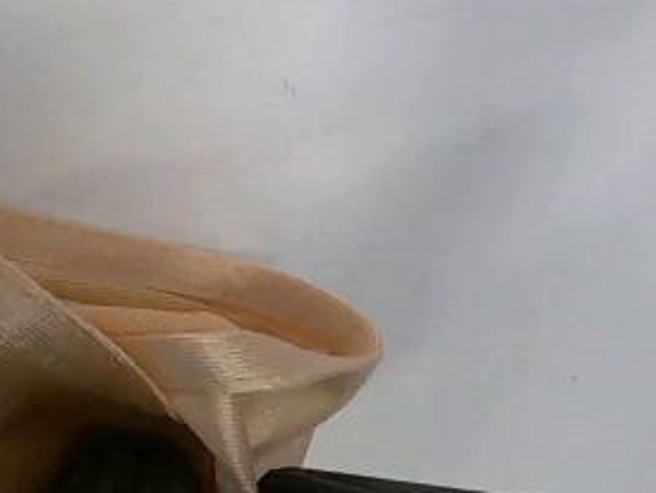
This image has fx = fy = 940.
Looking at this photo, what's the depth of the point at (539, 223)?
25.5 cm
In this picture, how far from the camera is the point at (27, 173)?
12.6 cm
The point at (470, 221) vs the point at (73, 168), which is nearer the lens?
the point at (73, 168)
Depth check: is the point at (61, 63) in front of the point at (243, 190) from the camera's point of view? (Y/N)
Y
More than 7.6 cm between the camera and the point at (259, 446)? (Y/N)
Y
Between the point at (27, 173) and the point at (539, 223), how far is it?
16.0 cm
